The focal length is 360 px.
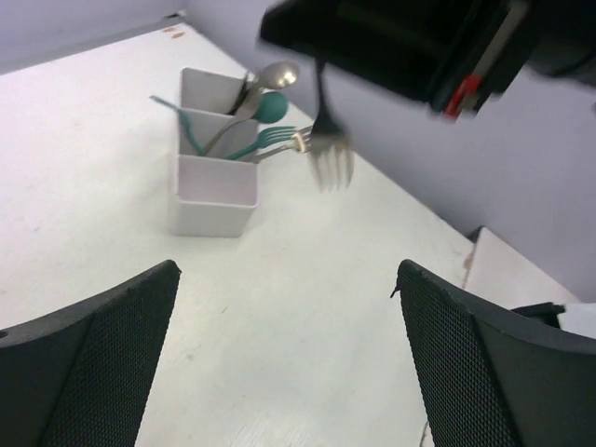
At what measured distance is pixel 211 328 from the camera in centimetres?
39.7

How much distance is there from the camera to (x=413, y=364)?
1.550 feet

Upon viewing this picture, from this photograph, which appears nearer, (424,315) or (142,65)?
(424,315)

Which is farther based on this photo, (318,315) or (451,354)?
(318,315)

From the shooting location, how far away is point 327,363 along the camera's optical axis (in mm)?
427

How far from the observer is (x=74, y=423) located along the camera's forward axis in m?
0.081

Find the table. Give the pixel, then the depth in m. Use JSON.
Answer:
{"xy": [279, 317], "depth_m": 0.437}

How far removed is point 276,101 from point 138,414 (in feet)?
1.253

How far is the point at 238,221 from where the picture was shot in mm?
441

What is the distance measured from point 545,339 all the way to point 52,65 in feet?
2.137

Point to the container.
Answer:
(214, 200)

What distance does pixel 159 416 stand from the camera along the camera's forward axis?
0.333 metres

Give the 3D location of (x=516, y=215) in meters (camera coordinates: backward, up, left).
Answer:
(-0.652, 0.020, -0.384)

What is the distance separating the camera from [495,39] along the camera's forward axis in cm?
13.5

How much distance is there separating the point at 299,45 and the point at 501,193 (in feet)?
1.970

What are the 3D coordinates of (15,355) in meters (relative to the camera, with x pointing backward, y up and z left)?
(-0.066, -0.024, 0.053)

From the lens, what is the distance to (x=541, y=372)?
63 mm

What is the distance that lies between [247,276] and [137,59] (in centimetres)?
41.5

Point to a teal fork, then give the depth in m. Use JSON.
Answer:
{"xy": [267, 139], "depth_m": 0.424}

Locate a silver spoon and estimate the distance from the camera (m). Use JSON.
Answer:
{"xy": [279, 73], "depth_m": 0.441}

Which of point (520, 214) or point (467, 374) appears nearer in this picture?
point (467, 374)
